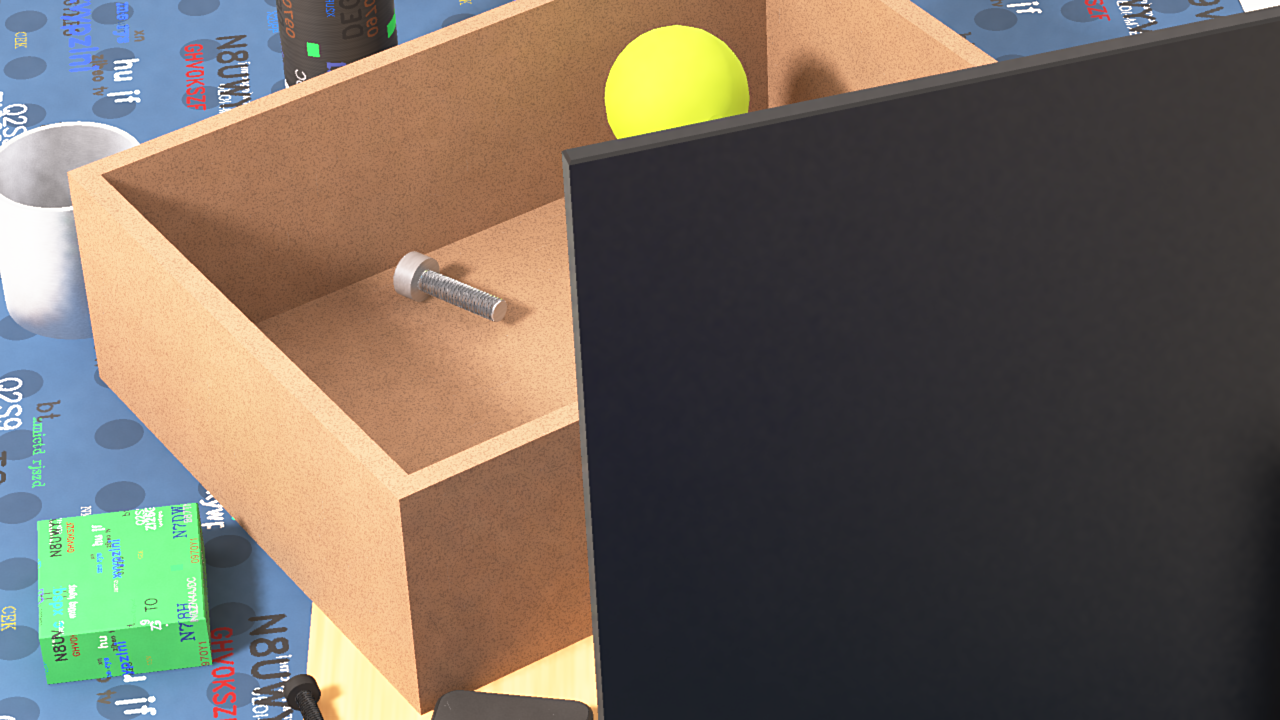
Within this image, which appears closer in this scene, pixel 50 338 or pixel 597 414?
pixel 597 414

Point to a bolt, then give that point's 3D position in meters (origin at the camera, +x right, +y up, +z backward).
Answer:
[429,281], at (-0.103, 0.038, -1.862)

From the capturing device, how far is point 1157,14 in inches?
81.31

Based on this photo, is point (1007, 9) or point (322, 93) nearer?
point (322, 93)

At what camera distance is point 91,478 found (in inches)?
70.10

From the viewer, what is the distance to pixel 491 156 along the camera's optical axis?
6.235 feet

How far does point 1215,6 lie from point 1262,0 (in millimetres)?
1368

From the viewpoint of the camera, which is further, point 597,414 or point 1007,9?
point 1007,9

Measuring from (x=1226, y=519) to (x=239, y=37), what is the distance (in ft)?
3.035

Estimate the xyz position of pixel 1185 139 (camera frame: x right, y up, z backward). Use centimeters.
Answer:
(17.1, 6.9, -119.2)

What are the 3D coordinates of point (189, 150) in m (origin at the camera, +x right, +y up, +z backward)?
(-0.212, 0.098, -1.789)

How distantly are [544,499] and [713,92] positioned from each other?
297 mm

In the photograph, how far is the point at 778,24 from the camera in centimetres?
195.3

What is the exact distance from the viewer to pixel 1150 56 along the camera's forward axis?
3.834 feet

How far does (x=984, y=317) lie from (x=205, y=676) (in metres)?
0.567

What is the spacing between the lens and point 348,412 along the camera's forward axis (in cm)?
180.6

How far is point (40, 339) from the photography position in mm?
1870

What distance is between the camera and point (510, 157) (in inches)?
75.12
